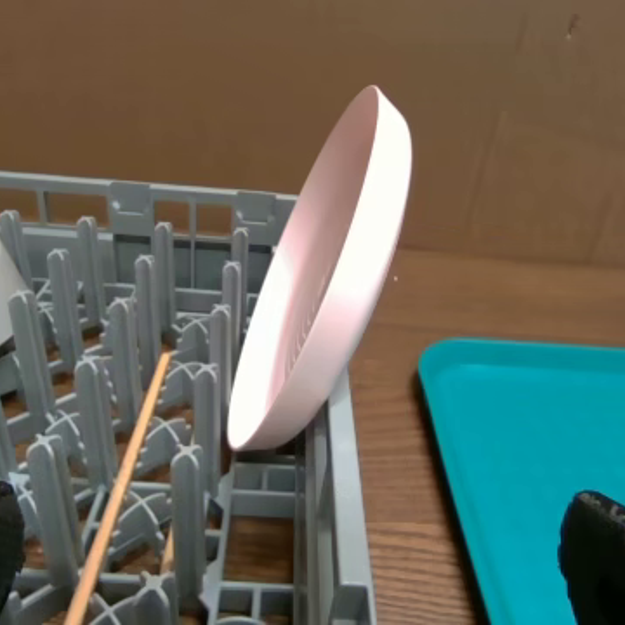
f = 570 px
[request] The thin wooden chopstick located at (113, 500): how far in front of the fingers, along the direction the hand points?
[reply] Roughly 0.122m.
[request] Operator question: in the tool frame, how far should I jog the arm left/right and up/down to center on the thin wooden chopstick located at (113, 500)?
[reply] The gripper should go 0.082m to the left and 0.118m down.
